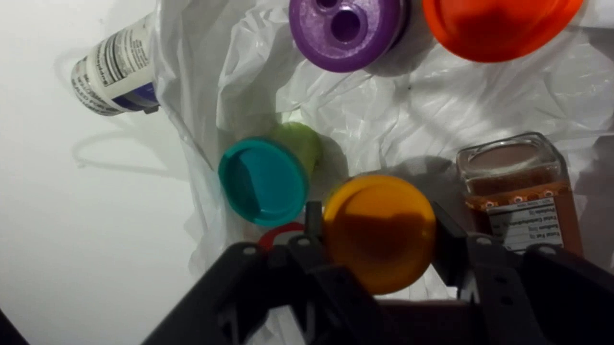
How far is the orange-lidded container at pixel (379, 233) from where the picture was taken? Report lengths in cm.
Answer: 14.9 cm
Work out how far the point at (258, 256) is from the point at (40, 197). Report lengths in cm.
Answer: 36.1 cm
Who's farther from the camera here, the point at (424, 176) or the point at (40, 197)?
Answer: the point at (40, 197)
